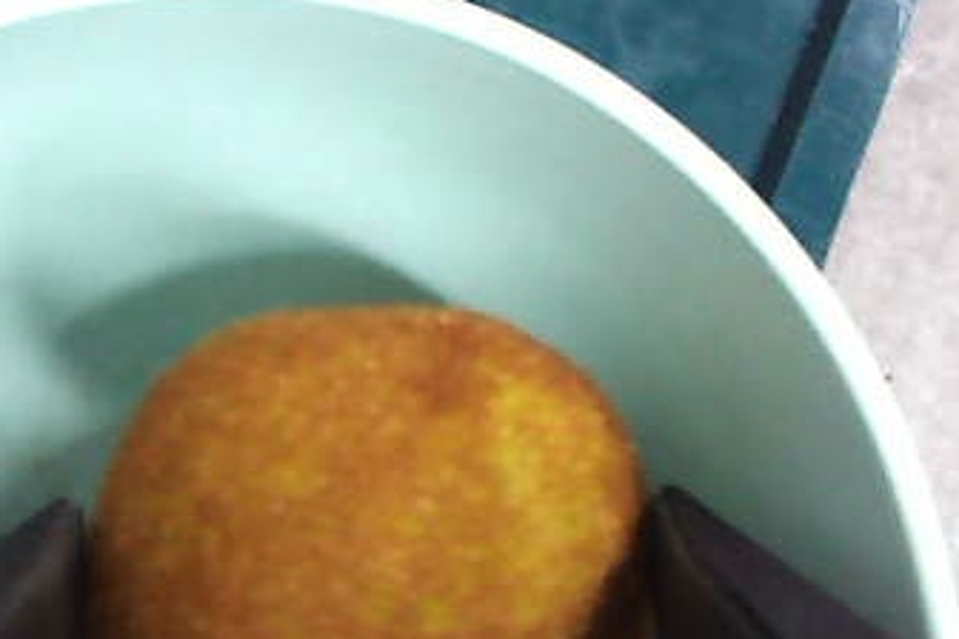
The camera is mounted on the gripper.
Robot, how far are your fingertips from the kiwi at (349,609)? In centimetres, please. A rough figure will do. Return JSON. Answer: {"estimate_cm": 2}
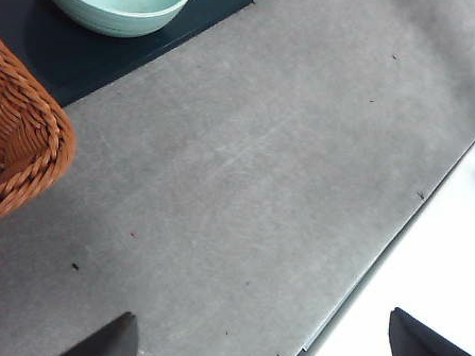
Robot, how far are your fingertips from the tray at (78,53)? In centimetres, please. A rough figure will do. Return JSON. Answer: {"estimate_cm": 32}
